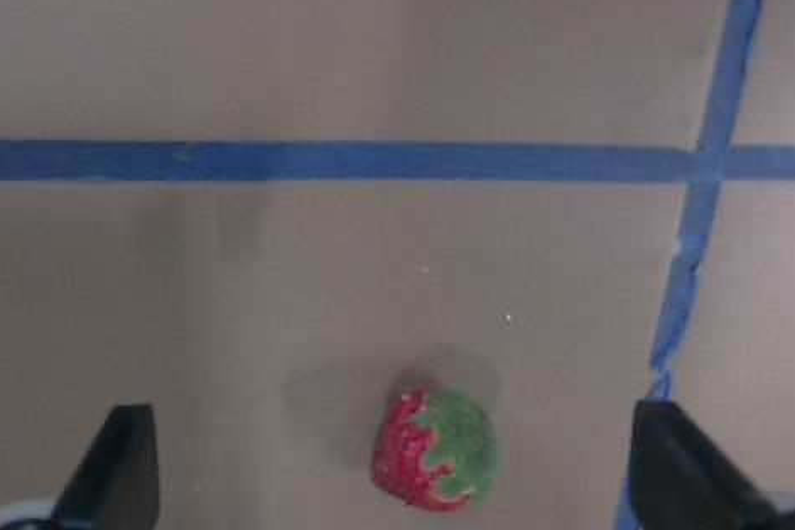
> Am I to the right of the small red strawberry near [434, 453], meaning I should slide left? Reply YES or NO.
NO
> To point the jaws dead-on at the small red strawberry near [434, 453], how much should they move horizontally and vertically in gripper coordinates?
0.5 in to the right, 0.9 in down
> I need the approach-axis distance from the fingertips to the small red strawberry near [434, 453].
1.2 in
